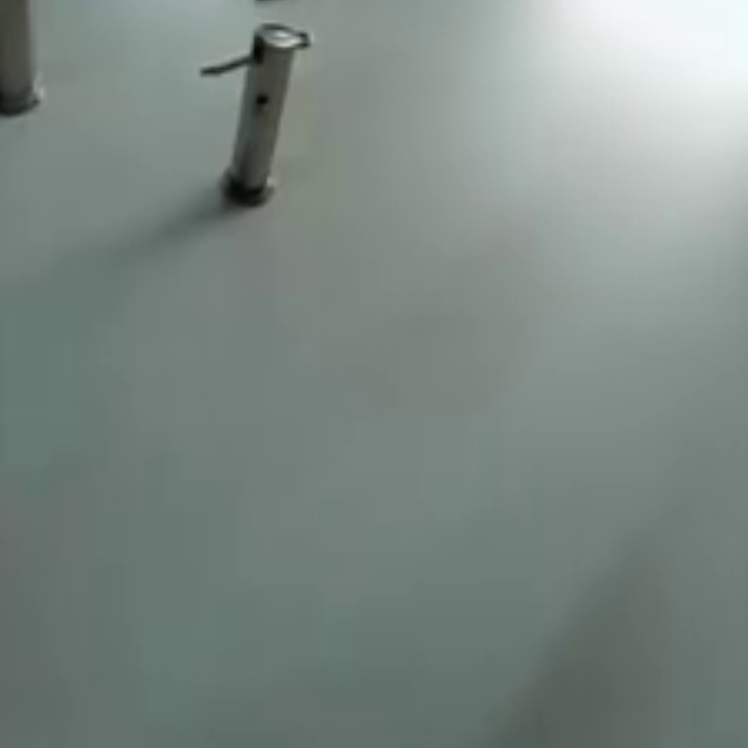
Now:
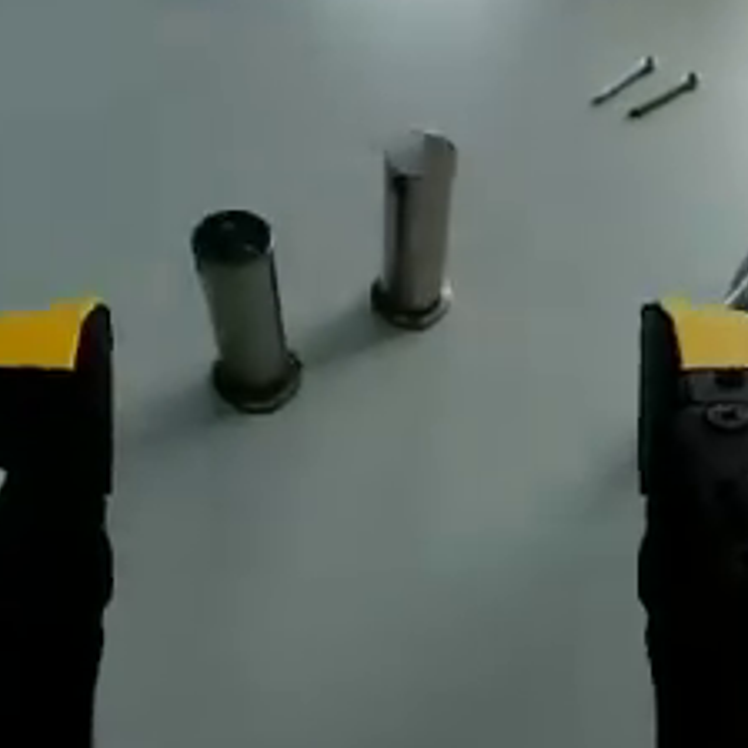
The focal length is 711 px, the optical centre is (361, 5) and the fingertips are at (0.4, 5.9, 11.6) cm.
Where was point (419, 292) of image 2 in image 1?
[10, 76]
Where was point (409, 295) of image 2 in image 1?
[4, 80]
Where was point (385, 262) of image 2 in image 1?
out of view
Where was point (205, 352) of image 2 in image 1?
out of view
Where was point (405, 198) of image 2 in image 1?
out of view
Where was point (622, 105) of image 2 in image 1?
out of view
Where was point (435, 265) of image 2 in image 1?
[22, 51]
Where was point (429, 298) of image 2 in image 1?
[20, 86]
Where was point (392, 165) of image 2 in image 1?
out of view
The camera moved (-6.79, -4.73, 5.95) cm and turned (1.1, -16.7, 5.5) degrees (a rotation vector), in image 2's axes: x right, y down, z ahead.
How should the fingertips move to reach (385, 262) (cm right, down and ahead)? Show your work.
Same point in image 1: out of view, so can't triangulate
Depth by eye ≈ 19.9 cm
Right of the camera ≈ 0.7 cm
Down from the camera ≈ 7.5 cm
From the fingertips = (right, down, depth) - fingertips = (0.7, 7.5, 19.9) - (0.4, 5.9, 11.6) = (0.3, 1.6, 8.3) cm
Between the fingers? no
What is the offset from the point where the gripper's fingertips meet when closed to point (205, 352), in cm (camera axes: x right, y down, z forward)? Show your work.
Same point in image 1: out of view, so can't triangulate
Depth by eye ≈ 19.3 cm
Right of the camera ≈ -4.7 cm
Down from the camera ≈ 10.5 cm
From the fingertips = (right, down, depth) - fingertips = (-4.7, 10.5, 19.3) - (0.4, 5.9, 11.6) = (-5.1, 4.6, 7.7) cm
Between the fingers? no
